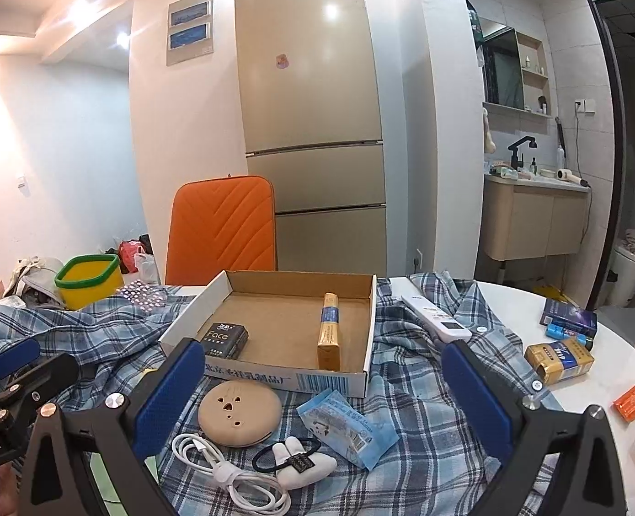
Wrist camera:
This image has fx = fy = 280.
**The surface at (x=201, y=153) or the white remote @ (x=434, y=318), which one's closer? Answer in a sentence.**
Measured from the camera, the closer of the white remote @ (x=434, y=318) and the surface at (x=201, y=153) is the white remote @ (x=434, y=318).

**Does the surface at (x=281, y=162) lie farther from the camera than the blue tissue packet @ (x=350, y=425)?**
yes

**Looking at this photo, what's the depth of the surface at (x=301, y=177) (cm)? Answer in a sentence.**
From where the picture was taken, the surface at (x=301, y=177) is about 103.6 centimeters away.

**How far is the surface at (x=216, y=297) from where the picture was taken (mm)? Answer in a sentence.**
In camera coordinates, the surface at (x=216, y=297) has a depth of 412 millimeters.

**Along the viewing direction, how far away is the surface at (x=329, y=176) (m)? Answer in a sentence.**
The surface at (x=329, y=176) has a depth from the camera of 1.034 meters.

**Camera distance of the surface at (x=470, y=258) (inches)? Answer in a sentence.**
Seen from the camera, the surface at (x=470, y=258) lies at a depth of 48.4 inches.

